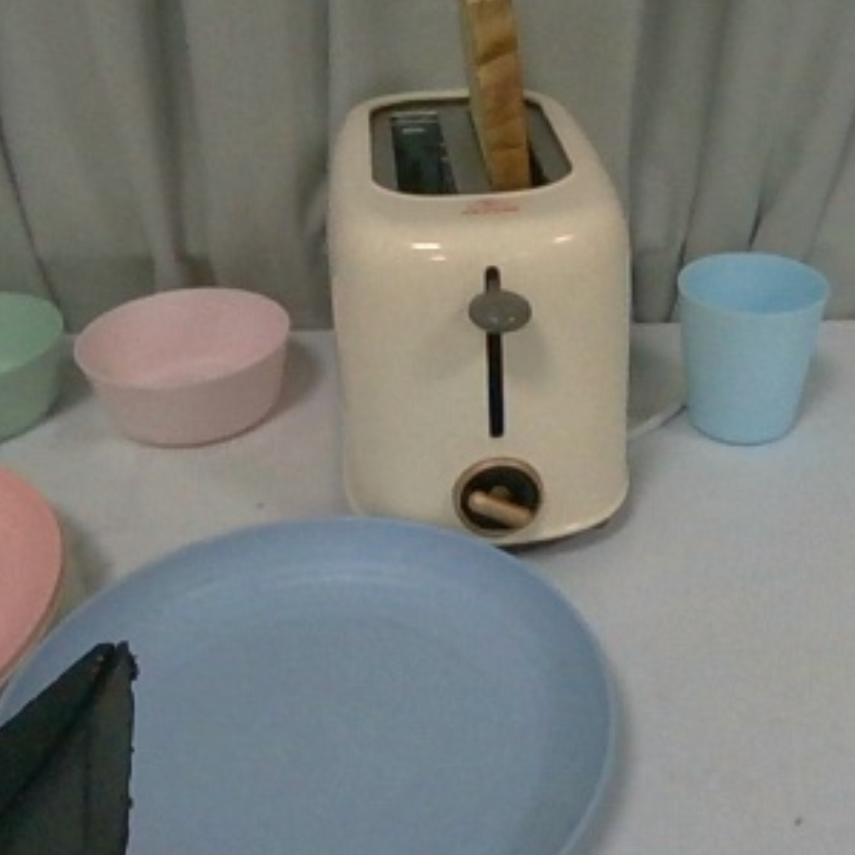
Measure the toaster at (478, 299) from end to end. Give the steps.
Real size ≈ 18.2 cm
Edge pixels: (478, 150), (478, 533)
Size in pixels = 533 - 150 = 383 px
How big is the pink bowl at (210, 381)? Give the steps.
Real size ≈ 11.4 cm
Edge pixels: (81, 367), (284, 367)
Size in pixels = 284 - 81 = 203 px
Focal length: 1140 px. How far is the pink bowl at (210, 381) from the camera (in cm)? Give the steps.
Distance from the camera = focal length * real size / size in pixels = 1140 * 11.4 / 203 = 64.0 cm
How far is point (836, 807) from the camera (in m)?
0.404
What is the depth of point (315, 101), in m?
0.634
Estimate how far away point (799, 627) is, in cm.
48.8
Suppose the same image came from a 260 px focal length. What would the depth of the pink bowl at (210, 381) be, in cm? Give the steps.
Distance from the camera = focal length * real size / size in pixels = 260 * 11.4 / 203 = 14.6 cm
